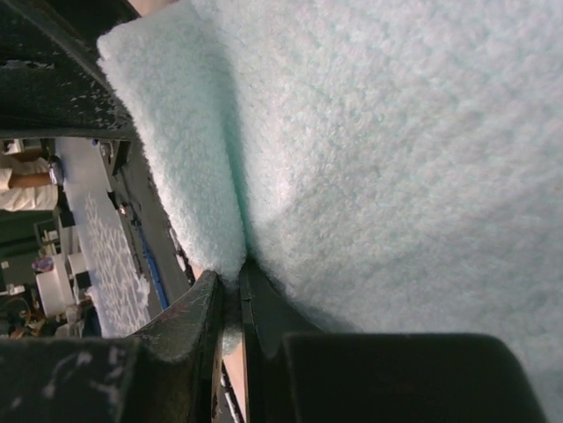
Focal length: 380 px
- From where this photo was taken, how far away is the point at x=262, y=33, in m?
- 0.103 m
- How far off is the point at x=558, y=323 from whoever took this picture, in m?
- 0.069 m
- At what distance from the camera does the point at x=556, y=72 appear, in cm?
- 6.2 cm
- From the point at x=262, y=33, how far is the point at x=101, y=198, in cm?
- 35.3 cm
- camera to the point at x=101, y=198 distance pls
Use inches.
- 15.6 in
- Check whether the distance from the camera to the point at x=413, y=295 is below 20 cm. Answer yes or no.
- yes
